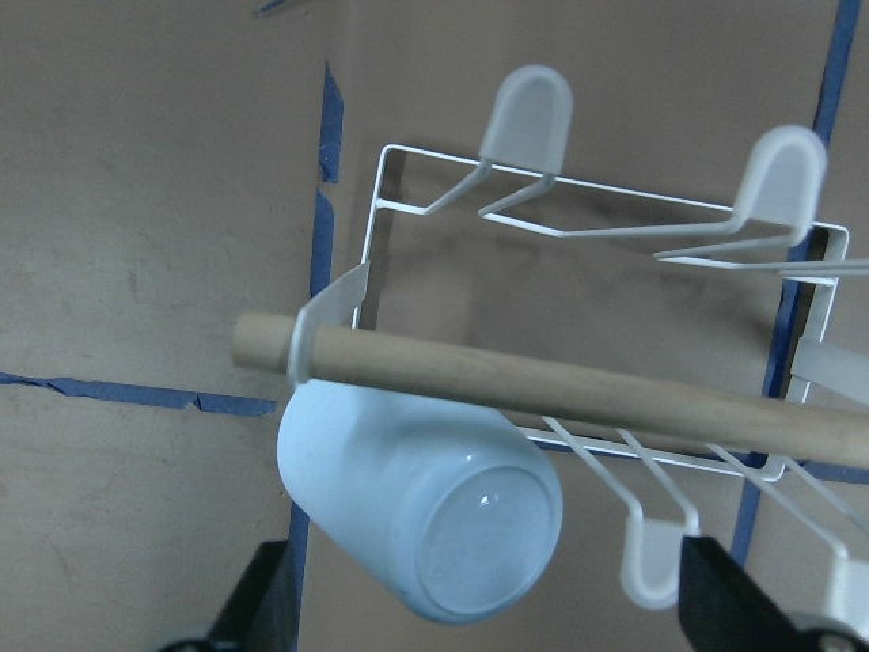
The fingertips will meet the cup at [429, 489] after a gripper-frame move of 1.4 centimeters to the left, 1.6 centimeters up and 0.5 centimeters forward.
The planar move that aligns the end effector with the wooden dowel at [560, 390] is 1.7 centimeters to the right and 4.5 centimeters up.
